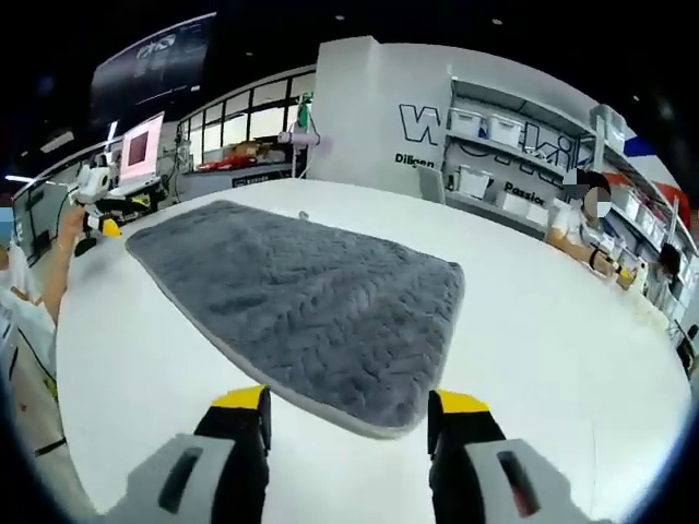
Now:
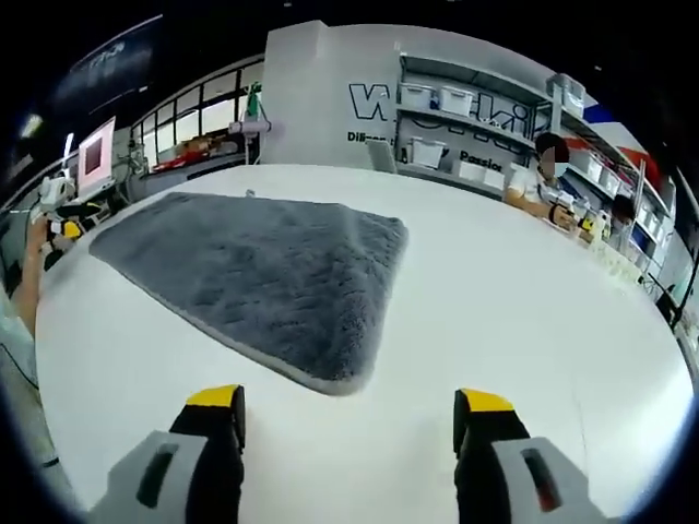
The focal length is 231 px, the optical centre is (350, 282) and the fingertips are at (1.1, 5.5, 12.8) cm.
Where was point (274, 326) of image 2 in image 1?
[320, 370]
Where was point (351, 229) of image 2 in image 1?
[411, 274]
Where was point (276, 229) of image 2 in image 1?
[330, 262]
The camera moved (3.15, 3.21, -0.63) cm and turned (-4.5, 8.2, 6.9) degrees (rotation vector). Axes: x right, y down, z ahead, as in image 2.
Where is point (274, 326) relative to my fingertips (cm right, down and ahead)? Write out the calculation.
Same point in image 1: (320, 370)
Lens distortion: too large to triangulate
Depth ≈ 17.4 cm
Right of the camera ≈ -6.0 cm
Down from the camera ≈ 3.5 cm
From the fingertips = (right, down, depth) − fingertips = (-6.0, 3.5, 17.4) − (1.1, 5.5, 12.8) = (-7.1, -2.0, 4.6) cm
Would the fingertips close on that exact spot? no
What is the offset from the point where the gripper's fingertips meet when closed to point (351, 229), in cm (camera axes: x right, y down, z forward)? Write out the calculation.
Same point in image 1: (411, 274)
Lens distortion: small
Without the rotation = (411, 274) rotated by (4.5, -8.2, -6.9) degrees = (375, 251)
Parallax in x = 375 − 351 = 24 px
Pixels from centre = 375 − 350 = 25 px
Depth = (focal length × move right − pixels from centre × move ahead) ÷ parallax = (231 × 3.15 − 25 × (-0.63)) ÷ 24 = (727.65 − (-15.75)) ÷ 24 = 743.4 ÷ 24 = 31.0 cm
Right of the camera = (x − centre x) × depth ÷ focal length = (351 − 350) × 31.0 ÷ 231 = 0.1 cm
Down from the camera = (y − centre y) × depth ÷ focal length = (229 − 282) × 31.0 ÷ 231 = -7.1 cm
From the fingertips = (right, down, depth) − fingertips = (0.1, -7.1, 31.0) − (1.1, 5.5, 12.8) = (-1.0, -12.6, 18.2) cm
Would the fingertips close on that exact spot? no
